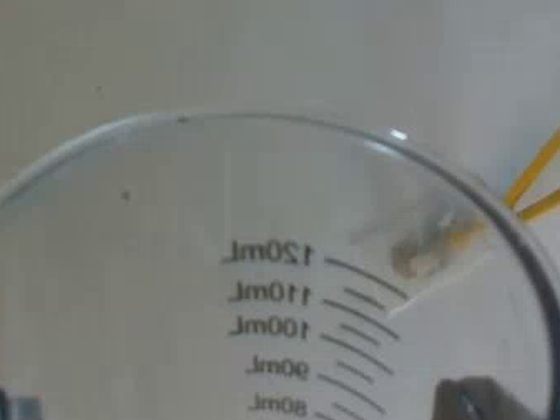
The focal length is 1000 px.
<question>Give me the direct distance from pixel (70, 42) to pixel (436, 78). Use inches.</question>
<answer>about 12.8 inches</answer>
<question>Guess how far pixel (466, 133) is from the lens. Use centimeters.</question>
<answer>about 91.5 centimeters</answer>
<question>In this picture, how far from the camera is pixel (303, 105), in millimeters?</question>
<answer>about 885 millimeters</answer>
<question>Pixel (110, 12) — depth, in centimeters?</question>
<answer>about 81.7 centimeters</answer>
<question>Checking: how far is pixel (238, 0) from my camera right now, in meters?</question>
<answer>about 0.859 meters</answer>
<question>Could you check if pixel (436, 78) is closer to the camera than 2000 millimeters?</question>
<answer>yep</answer>
